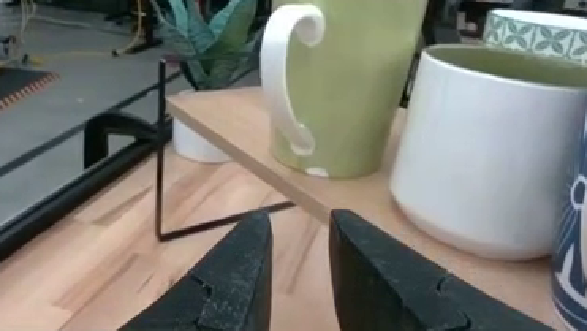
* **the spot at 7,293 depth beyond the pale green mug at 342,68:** 11.1 cm
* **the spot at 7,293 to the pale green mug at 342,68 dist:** 33.1 cm
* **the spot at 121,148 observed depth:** 69.8 cm
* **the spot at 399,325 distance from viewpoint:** 6.9 cm
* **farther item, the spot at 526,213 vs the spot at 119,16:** the spot at 119,16
